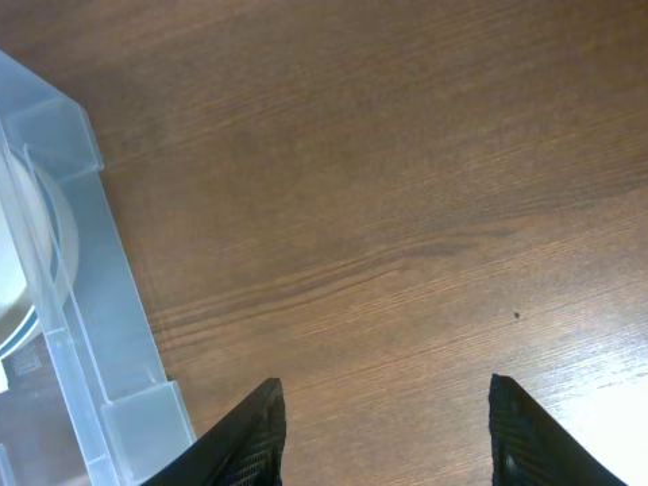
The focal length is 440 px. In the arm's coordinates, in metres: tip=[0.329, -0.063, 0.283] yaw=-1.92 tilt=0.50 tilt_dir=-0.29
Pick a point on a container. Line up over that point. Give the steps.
Container: at (81, 423)
Where the gripper would land: (389, 304)
Offset right in the picture ~ -0.180 m
Offset up in the picture ~ -0.063 m
Picture right, in the arm's axes = (cos(yaw), sin(yaw)) = (cos(-1.92), sin(-1.92)) = (-0.342, -0.940)
Picture up, in the arm's axes = (-sin(yaw), cos(yaw)) = (0.940, -0.342)
Move = offset right * picture right + offset up * picture up = -0.180 * (-0.342, -0.940) + (-0.063) * (0.940, -0.342) = (0.002, 0.191) m
New position = tip + move = (0.329, -0.063) + (0.002, 0.191) = (0.331, 0.128) m
Distance to move = sqrt(0.002**2 + 0.191**2) = 0.191 m
Lined up to begin with (within 0.02 m)? 0.191 >= 0.02, so no
